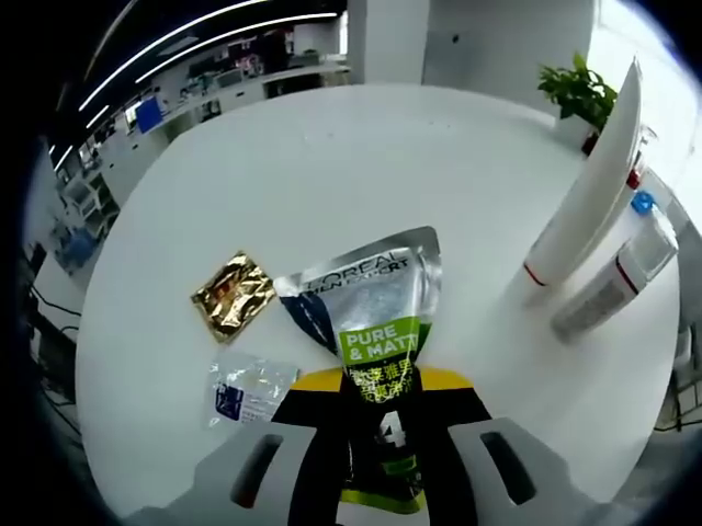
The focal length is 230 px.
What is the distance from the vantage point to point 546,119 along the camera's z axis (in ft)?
2.512

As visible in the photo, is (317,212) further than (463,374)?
Yes

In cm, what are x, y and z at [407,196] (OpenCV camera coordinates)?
(3.5, -7.6, 23.0)

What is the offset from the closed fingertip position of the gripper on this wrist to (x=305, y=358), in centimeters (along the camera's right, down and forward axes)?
(-4.0, 0.5, 1.0)

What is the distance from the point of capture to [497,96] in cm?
170.0

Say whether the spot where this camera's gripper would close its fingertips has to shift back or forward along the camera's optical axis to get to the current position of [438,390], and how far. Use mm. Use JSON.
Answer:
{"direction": "back", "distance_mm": 41}

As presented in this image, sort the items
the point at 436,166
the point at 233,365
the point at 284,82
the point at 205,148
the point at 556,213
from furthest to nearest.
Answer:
1. the point at 284,82
2. the point at 205,148
3. the point at 436,166
4. the point at 233,365
5. the point at 556,213

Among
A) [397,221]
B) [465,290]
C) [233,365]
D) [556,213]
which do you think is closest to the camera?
[556,213]

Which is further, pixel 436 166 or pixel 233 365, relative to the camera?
pixel 436 166

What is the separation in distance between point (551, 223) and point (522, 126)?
0.682 m

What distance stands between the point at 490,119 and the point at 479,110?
0.354 ft

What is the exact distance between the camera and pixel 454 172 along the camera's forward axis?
268 millimetres

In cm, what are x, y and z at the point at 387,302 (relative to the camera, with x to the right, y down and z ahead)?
(0.7, 1.7, 11.7)

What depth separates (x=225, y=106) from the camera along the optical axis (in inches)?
50.17

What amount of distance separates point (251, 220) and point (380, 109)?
0.422 m

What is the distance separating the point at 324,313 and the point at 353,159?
226mm

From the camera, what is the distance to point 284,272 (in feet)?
0.563

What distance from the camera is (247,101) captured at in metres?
1.345

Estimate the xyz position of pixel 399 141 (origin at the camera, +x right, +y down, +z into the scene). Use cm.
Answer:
(4.0, -19.8, 31.8)

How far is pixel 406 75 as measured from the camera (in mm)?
1876

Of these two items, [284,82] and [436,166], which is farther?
[284,82]

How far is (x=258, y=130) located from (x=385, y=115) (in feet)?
0.883

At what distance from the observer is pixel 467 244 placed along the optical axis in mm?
193

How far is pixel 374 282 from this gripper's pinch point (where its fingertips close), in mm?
44

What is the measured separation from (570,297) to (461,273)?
0.123m

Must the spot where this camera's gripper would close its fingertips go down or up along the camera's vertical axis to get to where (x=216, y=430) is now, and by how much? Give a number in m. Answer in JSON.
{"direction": "down", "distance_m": 0.054}

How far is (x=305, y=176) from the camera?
0.252 metres
